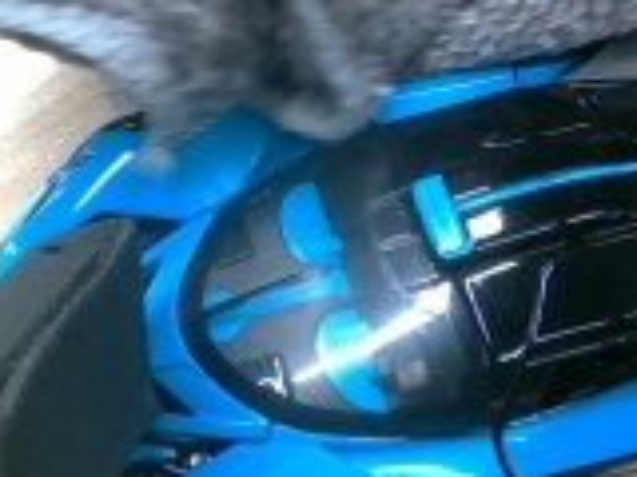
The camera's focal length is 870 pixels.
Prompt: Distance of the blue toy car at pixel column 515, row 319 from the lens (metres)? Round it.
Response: Maybe 0.10 m.

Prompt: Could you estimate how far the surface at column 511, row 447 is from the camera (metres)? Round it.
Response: It's 0.10 m away.

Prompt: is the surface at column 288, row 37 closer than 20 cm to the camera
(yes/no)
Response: Yes.

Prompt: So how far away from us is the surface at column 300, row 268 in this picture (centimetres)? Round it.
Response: It's about 11 cm away.

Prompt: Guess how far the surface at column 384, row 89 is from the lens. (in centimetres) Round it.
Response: I'd say 12 cm.

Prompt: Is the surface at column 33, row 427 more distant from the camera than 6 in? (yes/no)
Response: No.

